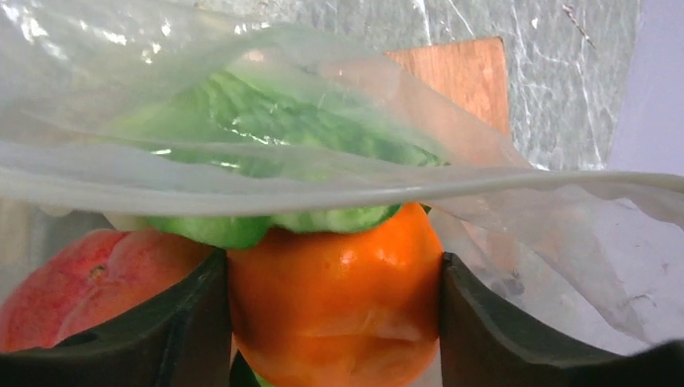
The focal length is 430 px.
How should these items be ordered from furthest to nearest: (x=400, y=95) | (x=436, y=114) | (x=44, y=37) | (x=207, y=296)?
(x=436, y=114)
(x=400, y=95)
(x=44, y=37)
(x=207, y=296)

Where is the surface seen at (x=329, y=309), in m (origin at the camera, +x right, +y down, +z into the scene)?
(-0.003, 0.029, 0.107)

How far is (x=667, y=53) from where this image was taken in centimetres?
59.5

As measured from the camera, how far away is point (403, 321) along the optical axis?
0.12 m

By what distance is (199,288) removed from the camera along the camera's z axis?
0.11 metres

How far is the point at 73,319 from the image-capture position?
12.0 cm

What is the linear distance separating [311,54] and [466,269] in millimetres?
205

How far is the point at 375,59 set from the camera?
320 millimetres

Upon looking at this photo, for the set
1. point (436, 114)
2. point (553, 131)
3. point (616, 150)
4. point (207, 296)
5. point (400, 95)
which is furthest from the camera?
point (616, 150)

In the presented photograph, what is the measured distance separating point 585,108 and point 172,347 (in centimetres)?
60.6

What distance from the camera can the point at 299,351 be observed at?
110mm

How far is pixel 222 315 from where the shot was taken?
118mm

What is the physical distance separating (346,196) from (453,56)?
0.30 metres

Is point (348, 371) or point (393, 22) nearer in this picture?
point (348, 371)

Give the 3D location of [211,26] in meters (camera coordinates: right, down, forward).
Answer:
(-0.074, -0.094, 0.247)

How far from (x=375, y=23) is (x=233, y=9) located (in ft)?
0.37

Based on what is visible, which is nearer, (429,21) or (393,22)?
(393,22)

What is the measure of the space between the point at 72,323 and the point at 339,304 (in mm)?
76

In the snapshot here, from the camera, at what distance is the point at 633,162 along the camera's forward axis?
0.60 meters

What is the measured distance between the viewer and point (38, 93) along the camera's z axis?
0.20 metres

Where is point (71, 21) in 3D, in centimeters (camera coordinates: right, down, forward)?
(-12.6, -8.0, 20.5)

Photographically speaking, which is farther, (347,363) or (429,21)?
(429,21)

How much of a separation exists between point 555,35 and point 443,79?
22.1 centimetres
